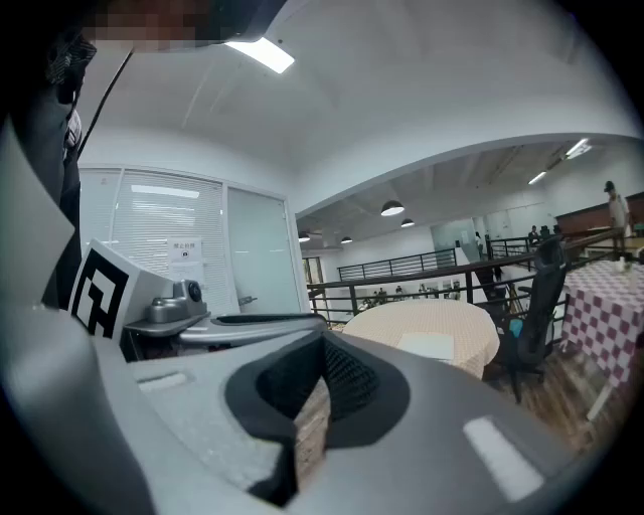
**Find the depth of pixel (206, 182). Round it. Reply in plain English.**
Relative to the camera, pixel (206, 182) sits at a depth of 1.4 m.

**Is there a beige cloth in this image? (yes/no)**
yes

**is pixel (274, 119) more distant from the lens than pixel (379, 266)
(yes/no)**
no

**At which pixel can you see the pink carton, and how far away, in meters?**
I don't see the pink carton anywhere in the frame.

